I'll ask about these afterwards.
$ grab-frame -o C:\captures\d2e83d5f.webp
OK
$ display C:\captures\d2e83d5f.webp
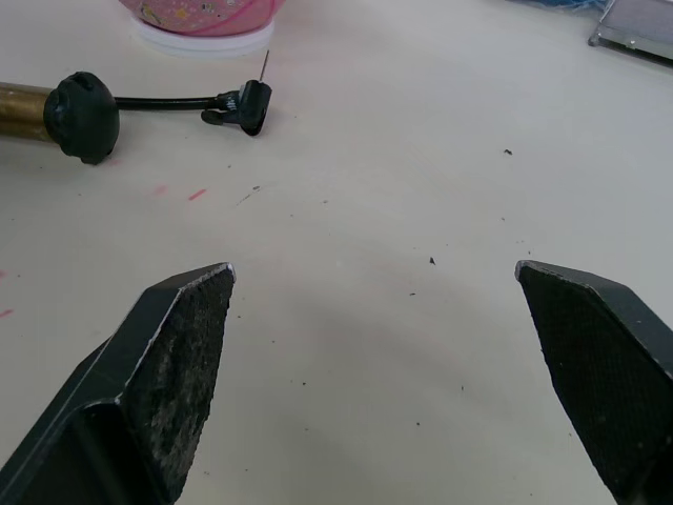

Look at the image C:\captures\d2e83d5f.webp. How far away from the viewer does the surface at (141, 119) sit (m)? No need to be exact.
Depth: 0.25 metres.
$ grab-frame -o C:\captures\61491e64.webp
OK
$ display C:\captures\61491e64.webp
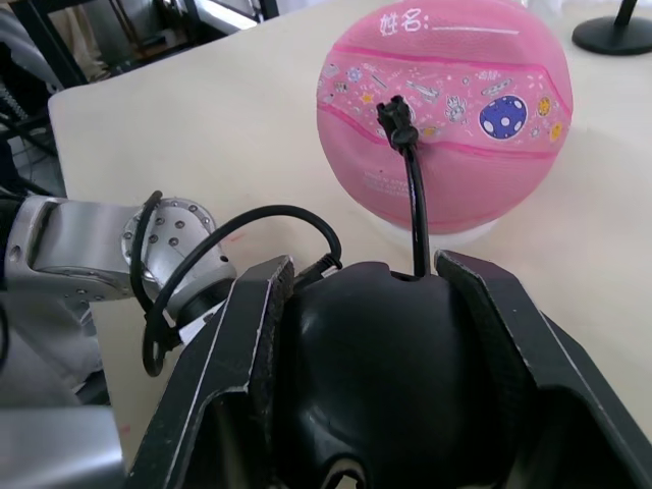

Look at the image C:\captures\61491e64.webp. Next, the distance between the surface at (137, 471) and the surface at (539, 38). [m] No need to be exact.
Roughly 0.27 metres in a straight line.
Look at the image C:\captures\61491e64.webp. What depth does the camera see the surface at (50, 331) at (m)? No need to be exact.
0.91 metres or so.
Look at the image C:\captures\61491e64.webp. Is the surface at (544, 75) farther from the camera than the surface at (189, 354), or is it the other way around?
Farther: the surface at (544, 75)
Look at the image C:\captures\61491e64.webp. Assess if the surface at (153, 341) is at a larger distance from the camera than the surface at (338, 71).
nope
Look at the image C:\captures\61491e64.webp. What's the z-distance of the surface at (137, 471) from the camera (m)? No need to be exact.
0.05 metres, roughly.
